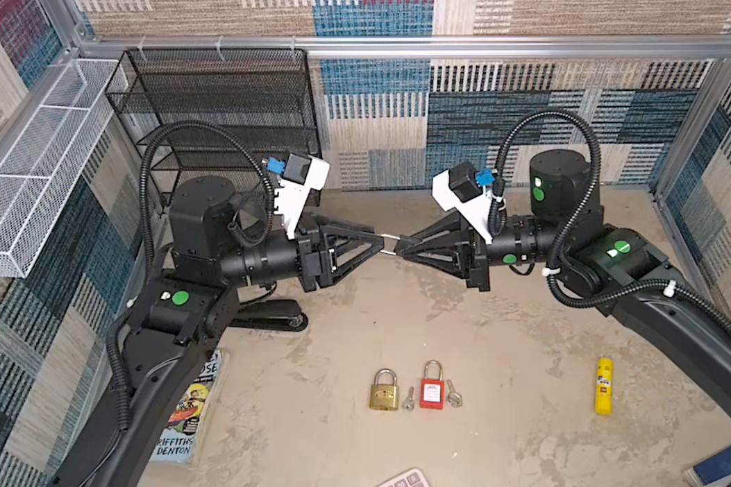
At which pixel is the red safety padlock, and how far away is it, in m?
(432, 386), 0.905 m
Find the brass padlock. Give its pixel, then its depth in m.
(383, 396), 0.902 m
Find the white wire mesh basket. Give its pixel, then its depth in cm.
(35, 180), 77.7 cm
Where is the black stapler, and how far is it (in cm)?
(298, 321), 100.1 cm
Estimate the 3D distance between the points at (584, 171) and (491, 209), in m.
0.102
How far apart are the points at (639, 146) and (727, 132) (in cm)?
18.8
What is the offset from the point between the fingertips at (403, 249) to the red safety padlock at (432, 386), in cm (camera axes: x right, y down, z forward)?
5.5, 23.9, 26.0
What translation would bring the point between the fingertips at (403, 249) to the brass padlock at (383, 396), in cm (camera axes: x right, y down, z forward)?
-2.8, 25.4, 25.7
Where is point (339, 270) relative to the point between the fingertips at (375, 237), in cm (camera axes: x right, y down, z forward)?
-4.0, 3.8, -4.1
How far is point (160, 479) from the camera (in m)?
0.827
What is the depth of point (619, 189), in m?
1.290
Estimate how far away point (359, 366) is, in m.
0.946
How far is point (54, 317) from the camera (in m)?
0.880
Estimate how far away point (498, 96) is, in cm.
110.2
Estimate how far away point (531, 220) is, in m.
0.605
